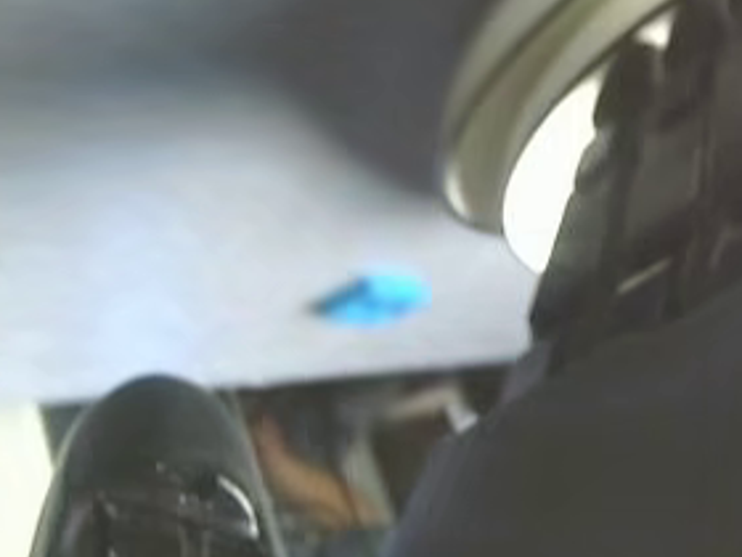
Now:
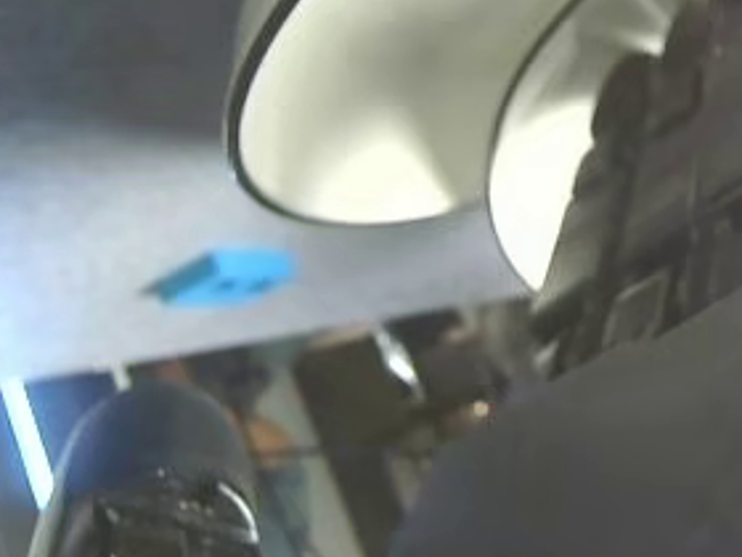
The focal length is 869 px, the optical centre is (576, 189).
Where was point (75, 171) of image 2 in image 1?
[296, 196]
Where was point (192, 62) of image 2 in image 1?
[395, 113]
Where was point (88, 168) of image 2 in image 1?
[305, 194]
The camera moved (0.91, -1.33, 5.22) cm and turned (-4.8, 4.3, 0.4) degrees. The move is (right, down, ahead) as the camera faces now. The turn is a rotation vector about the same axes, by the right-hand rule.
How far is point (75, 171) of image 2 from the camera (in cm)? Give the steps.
In image 1: (296, 196)
Lens distortion: small
With the camera's turn undone = (296, 196) rotated by (4.8, -4.3, -0.4) degrees = (221, 124)
Parallax in x = 221 - 75 = 146 px
Pixels from centre = 221 - 576 = -355 px
Depth = (focal length * move right - pixels from centre * move ahead) / parallax = (869 * 0.91 - (-355) * 5.22) / 146 = (790.79 - (-1853.1)) / 146 = 2643.89 / 146 = 18.1 cm
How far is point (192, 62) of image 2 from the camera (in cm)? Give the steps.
In image 1: (395, 113)
Lens distortion: small
With the camera's turn undone = (395, 113) rotated by (4.8, -4.3, -0.4) degrees = (322, 38)
Parallax in x = 322 - 192 = 130 px
Pixels from centre = 322 - 576 = -254 px
Depth = (focal length * move right - pixels from centre * move ahead) / parallax = (869 * 0.91 - (-254) * 5.22) / 130 = (790.79 - (-1325.88)) / 130 = 2116.67 / 130 = 16.3 cm
